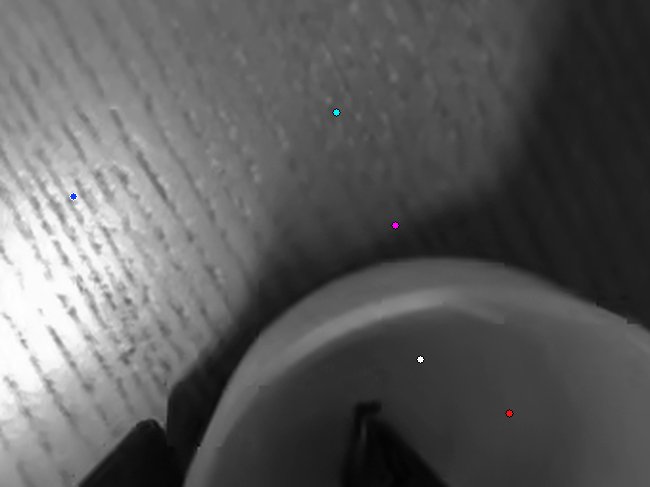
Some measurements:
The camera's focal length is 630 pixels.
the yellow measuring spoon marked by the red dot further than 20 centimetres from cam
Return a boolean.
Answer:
False
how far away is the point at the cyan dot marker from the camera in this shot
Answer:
Roughly 9.1 centimetres
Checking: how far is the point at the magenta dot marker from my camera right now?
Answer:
Roughly 9.4 centimetres
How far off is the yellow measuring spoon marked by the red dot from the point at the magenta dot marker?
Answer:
Roughly 3.2 centimetres
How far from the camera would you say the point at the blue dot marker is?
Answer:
Roughly 9.1 centimetres
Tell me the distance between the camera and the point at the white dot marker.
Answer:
Roughly 9.2 centimetres
